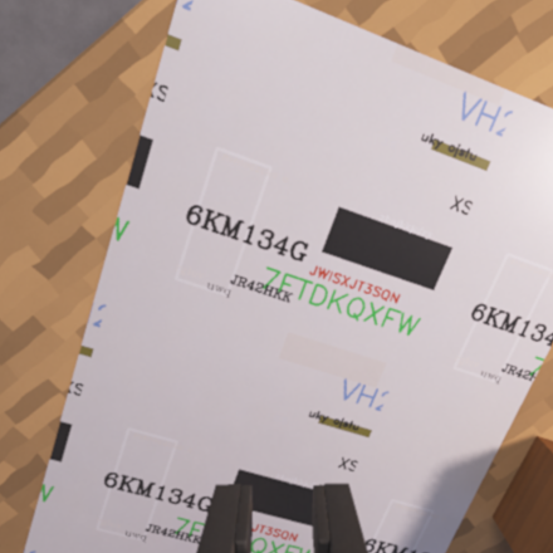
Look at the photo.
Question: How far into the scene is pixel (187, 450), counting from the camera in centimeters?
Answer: About 23.6 centimetres

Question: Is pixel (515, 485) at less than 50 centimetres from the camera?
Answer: Yes

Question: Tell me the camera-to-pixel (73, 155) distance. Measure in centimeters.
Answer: About 19.9 centimetres

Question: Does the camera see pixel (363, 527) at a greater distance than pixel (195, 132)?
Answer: Yes

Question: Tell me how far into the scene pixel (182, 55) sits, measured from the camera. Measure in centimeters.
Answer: About 18.9 centimetres

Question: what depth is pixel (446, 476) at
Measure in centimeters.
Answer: About 24.4 centimetres

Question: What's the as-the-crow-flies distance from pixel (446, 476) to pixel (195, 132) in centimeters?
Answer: About 20.8 centimetres

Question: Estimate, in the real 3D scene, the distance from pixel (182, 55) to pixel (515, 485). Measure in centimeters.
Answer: About 25.7 centimetres

